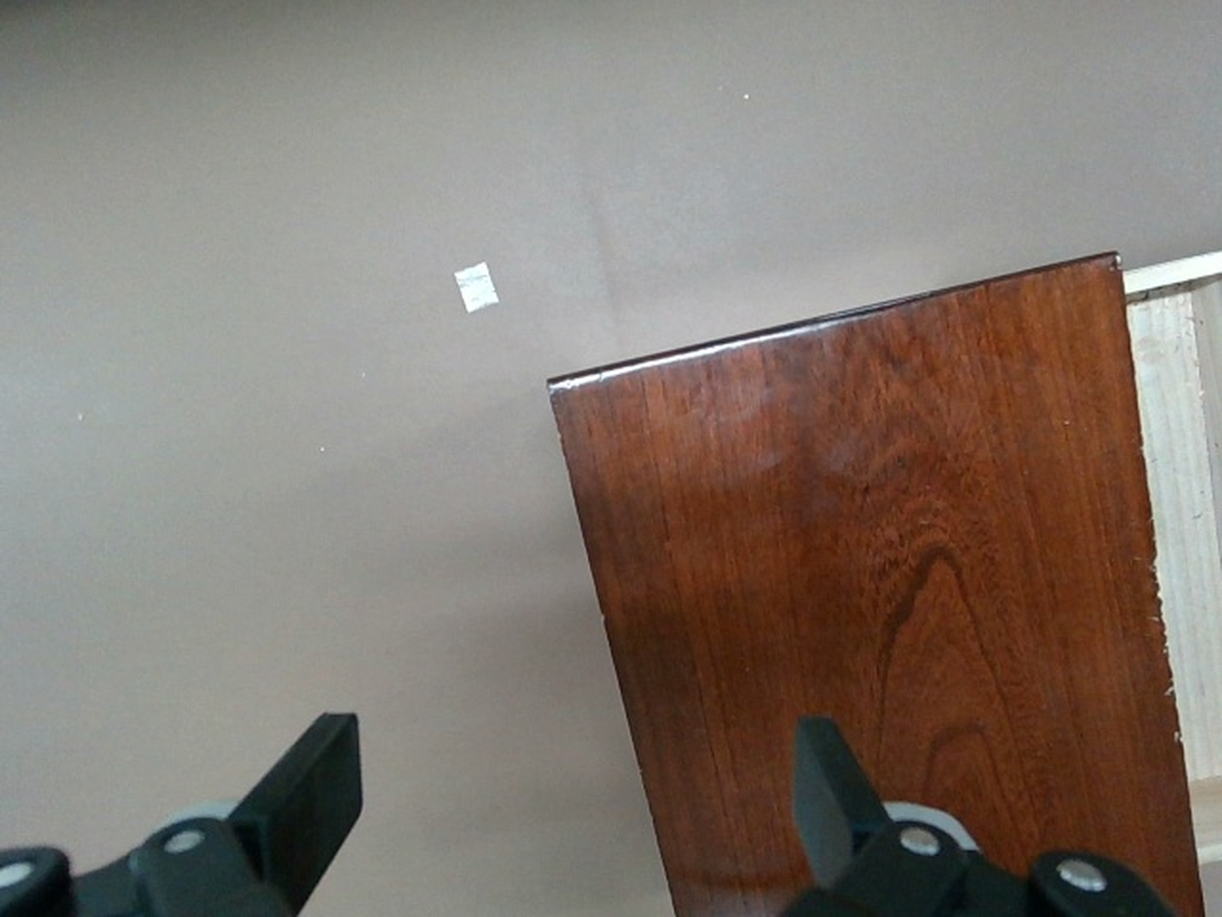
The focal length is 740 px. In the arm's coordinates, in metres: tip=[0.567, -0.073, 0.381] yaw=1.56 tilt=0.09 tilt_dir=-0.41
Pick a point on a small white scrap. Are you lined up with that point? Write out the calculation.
Small white scrap: pixel (478, 287)
Spot straight below the gripper: (607, 536)
Error right in the image ≈ -0.099 m
Error up in the image ≈ 0.127 m
Image right, in the arm's axes = (cos(yaw), sin(yaw)) = (cos(1.56), sin(1.56)) = (0.011, 1.000)
Image up, in the arm's axes = (-sin(yaw), cos(yaw)) = (-1.000, 0.011)
Move = error right · image right + error up · image up = -0.099 · (0.011, 1.000) + 0.127 · (-1.000, 0.011) = (-0.128, -0.098) m
Goal = tip + move = (0.567, -0.073) + (-0.128, -0.098) = (0.439, -0.171) m
Length of the move = √((-0.128)² + (-0.098)²) = 0.161 m
Lined up (within 0.02 m)? 0.161 ≥ 0.02, so no
